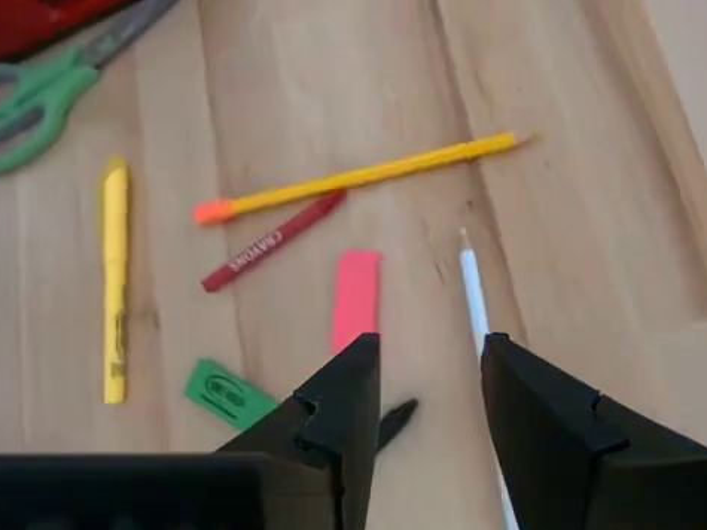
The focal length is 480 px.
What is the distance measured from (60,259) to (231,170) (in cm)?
11.9

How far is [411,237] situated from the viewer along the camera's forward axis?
0.764 feet

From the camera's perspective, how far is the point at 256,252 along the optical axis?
0.25 meters

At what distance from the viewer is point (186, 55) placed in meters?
0.30

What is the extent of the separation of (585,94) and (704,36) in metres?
0.06

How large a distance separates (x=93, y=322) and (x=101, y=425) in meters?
0.06

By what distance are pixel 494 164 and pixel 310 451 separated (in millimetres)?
197

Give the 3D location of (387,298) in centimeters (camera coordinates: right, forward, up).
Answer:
(1.7, 23.1, -1.6)

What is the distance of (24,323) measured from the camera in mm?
296

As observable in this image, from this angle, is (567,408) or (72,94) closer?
(567,408)

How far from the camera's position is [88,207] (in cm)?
29.8

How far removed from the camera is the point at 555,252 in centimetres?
21.1

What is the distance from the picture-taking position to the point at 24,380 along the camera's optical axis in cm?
28.8

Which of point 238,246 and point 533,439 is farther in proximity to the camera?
point 238,246

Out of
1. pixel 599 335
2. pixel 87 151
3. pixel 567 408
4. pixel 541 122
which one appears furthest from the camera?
pixel 87 151

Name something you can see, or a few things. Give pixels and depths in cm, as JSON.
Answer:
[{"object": "orange pencil", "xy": [366, 176], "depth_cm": 24.0}, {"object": "pale beige pencil", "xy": [477, 302], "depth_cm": 21.5}, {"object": "eraser", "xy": [353, 301], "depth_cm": 23.2}, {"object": "red crayon", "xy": [262, 252], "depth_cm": 25.3}]

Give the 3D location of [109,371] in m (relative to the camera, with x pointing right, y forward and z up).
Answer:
(-0.128, 0.263, -0.056)

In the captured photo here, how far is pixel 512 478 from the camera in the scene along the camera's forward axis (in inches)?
3.35
